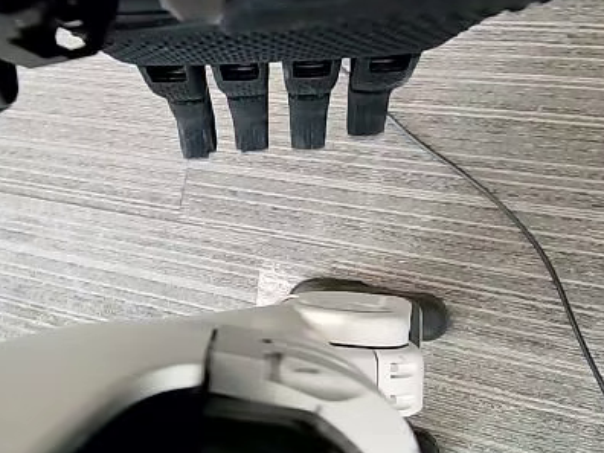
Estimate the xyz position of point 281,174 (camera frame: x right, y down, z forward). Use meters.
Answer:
(-0.029, -0.071, 0.636)

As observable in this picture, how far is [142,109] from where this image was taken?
685 mm

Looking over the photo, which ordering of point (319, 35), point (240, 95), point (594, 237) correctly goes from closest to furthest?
point (319, 35), point (240, 95), point (594, 237)

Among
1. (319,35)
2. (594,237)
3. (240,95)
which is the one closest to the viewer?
(319,35)

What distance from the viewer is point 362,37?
0.07m

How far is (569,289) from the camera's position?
22.20 inches

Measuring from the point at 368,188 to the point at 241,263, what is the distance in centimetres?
20.2

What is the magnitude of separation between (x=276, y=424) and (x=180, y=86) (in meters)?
0.10

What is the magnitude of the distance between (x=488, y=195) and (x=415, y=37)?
1.791 ft

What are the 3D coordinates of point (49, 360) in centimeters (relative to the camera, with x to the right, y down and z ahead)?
(-6.2, 3.3, 11.2)

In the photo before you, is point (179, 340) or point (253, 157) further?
point (253, 157)

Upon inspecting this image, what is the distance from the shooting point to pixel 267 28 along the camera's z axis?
6.4cm

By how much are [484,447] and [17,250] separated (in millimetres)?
712

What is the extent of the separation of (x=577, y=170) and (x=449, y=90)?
170 mm

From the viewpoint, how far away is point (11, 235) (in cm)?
71.6

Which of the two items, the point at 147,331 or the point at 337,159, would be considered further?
the point at 337,159

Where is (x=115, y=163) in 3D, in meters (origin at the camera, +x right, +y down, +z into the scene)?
(-0.291, -0.096, 0.690)

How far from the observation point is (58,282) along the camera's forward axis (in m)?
0.70

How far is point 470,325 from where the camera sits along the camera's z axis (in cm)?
58.6

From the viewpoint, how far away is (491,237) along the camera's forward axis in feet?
1.91

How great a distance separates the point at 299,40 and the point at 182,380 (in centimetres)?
8.9

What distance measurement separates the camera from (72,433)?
0.09 meters
